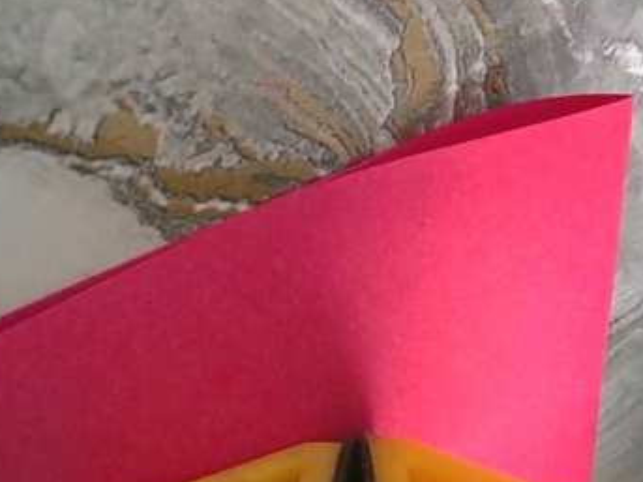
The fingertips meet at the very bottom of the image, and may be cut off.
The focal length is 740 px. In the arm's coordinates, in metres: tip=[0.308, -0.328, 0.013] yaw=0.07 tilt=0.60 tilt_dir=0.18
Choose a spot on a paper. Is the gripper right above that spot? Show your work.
Paper: pixel (420, 297)
Spot straight below the gripper: (347, 472)
Gap right in the picture ~ 0.009 m
Gap up in the picture ~ 0.024 m
Picture right, in the arm's axes = (cos(yaw), sin(yaw)) = (cos(0.07), sin(0.07)) = (0.998, 0.070)
Picture up, in the arm's axes = (-sin(yaw), cos(yaw)) = (-0.070, 0.998)
Move = gap right * picture right + gap up * picture up = 0.009 * (0.998, 0.070) + 0.024 * (-0.070, 0.998) = (0.007, 0.025) m
Goal = tip + move = (0.308, -0.328) + (0.007, 0.025) = (0.315, -0.303) m
Distance to move = sqrt(0.007**2 + 0.025**2) = 0.026 m
Lined up (within 0.02 m)? 0.026 >= 0.02, so no
